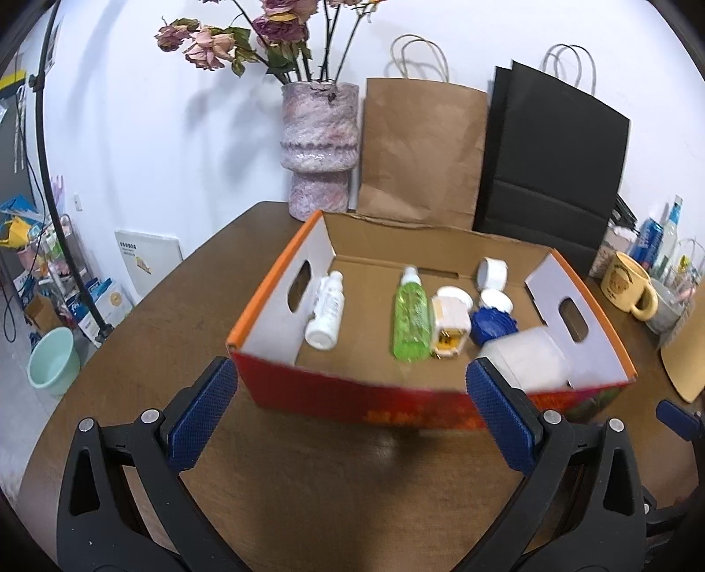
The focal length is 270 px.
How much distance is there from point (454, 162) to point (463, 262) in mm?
172

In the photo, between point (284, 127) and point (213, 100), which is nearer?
point (284, 127)

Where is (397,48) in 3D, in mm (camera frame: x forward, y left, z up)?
(338, -80, 399)

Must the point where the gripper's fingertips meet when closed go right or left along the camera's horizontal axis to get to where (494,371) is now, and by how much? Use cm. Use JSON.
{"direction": "right", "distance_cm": 5.6}

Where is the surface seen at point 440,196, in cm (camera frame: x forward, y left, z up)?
(41.1, -14.7, 13.5)

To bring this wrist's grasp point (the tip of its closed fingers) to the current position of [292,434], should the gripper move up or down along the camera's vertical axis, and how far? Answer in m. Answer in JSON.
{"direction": "down", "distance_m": 0.078}

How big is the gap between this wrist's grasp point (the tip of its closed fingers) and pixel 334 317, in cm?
10.7

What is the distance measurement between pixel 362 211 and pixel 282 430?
1.244ft

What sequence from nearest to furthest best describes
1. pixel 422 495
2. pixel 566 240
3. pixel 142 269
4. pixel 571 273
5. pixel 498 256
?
pixel 422 495 < pixel 571 273 < pixel 498 256 < pixel 566 240 < pixel 142 269

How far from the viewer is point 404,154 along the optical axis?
0.40 m

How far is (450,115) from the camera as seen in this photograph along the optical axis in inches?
13.74

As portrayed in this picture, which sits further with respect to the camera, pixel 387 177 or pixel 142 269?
pixel 142 269

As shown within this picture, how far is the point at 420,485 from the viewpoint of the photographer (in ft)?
0.46

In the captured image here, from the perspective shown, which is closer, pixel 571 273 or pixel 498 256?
pixel 571 273

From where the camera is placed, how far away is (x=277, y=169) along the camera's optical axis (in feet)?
1.72

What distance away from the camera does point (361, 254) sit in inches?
13.93

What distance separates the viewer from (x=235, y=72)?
284 millimetres

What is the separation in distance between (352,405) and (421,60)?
0.51 m

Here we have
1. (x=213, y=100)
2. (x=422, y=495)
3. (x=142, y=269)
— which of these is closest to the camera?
(x=422, y=495)

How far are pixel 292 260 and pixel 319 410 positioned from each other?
0.431ft

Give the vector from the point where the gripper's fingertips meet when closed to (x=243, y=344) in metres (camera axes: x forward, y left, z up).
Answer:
(0.027, 0.067, -0.006)

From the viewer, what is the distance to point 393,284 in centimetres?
32.5

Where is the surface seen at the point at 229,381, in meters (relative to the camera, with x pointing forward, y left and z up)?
(0.098, 0.050, -0.042)

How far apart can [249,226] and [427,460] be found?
0.43 m

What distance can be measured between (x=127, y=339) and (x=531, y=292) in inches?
20.00

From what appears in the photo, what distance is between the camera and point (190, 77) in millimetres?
421

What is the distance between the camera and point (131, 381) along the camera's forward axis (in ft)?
0.59
